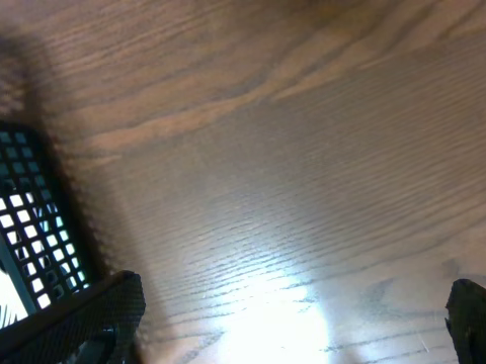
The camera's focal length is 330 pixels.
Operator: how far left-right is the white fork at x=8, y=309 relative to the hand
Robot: left 257 mm
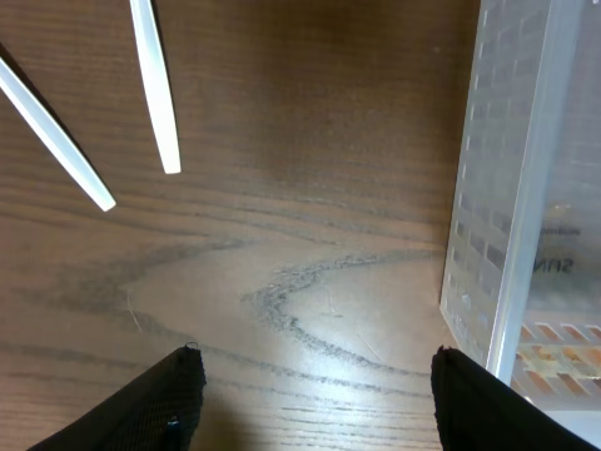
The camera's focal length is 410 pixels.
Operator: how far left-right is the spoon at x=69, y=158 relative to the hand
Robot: left 119 mm
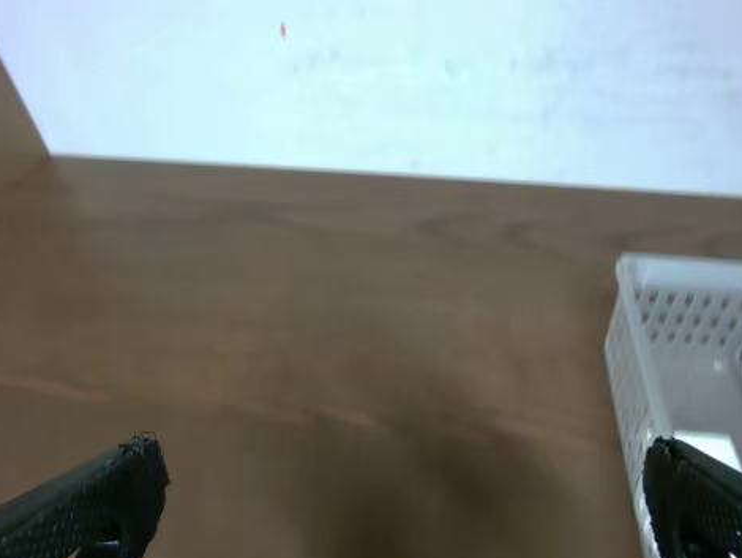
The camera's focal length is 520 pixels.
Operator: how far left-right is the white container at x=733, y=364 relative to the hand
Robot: right 270 mm
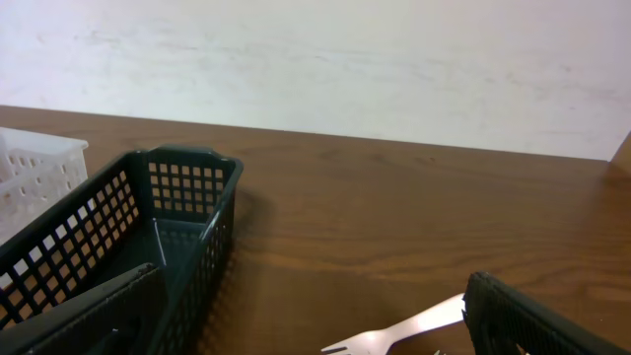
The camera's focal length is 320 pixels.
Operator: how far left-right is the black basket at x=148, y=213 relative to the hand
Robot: left 187 mm
